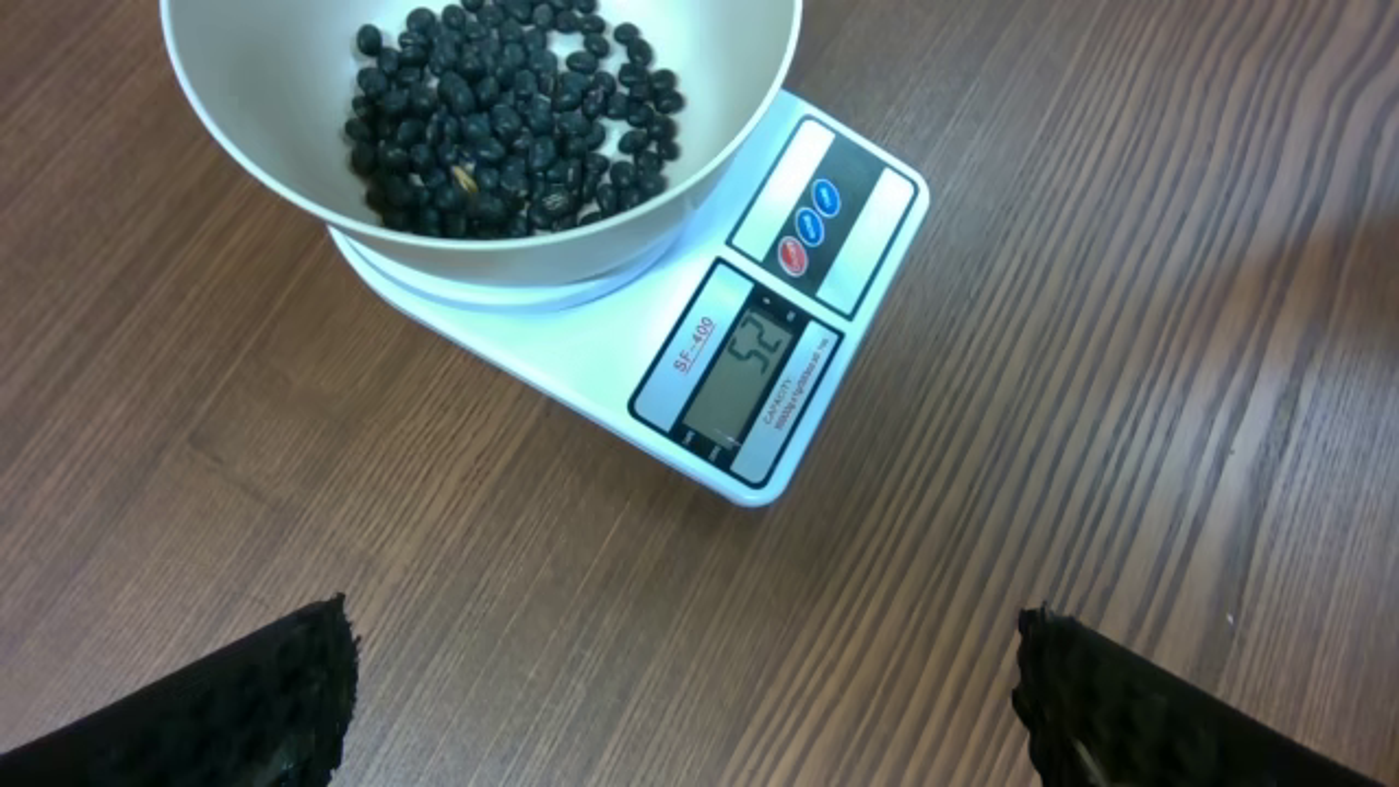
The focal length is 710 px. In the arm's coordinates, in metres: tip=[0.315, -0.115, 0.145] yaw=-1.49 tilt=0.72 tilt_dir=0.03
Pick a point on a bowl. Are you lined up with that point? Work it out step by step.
Bowl: pixel (265, 57)
Where the gripper would land if lowered straight down: (676, 608)
Gap right in the image ≈ -0.126 m
Gap up in the image ≈ 0.156 m
Image right, in the arm's axes = (cos(yaw), sin(yaw)) = (cos(-1.49), sin(-1.49)) = (0.081, -0.997)
Image up, in the arm's axes = (-sin(yaw), cos(yaw)) = (0.997, 0.081)
Move = gap right · image right + gap up · image up = -0.126 · (0.081, -0.997) + 0.156 · (0.997, 0.081) = (0.145, 0.138) m
New position = tip + move = (0.315, -0.115) + (0.145, 0.138) = (0.460, 0.023) m
Distance to move = √(0.145² + 0.138²) = 0.200 m
Lined up (within 0.02 m)? 0.200 ≥ 0.02, so no
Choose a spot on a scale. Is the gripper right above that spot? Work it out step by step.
Scale: pixel (691, 348)
Where the gripper would land if lowered straight down: (676, 608)
Gap right in the image ≈ 0.003 m
Gap up in the image ≈ 0.090 m
Image right, in the arm's axes = (cos(yaw), sin(yaw)) = (cos(-1.49), sin(-1.49)) = (0.081, -0.997)
Image up, in the arm's axes = (-sin(yaw), cos(yaw)) = (0.997, 0.081)
Move = gap right · image right + gap up · image up = 0.003 · (0.081, -0.997) + 0.090 · (0.997, 0.081) = (0.090, 0.004) m
New position = tip + move = (0.315, -0.115) + (0.090, 0.004) = (0.405, -0.111) m
Distance to move = √(0.090² + 0.004²) = 0.090 m
Lined up (within 0.02 m)? 0.090 ≥ 0.02, so no
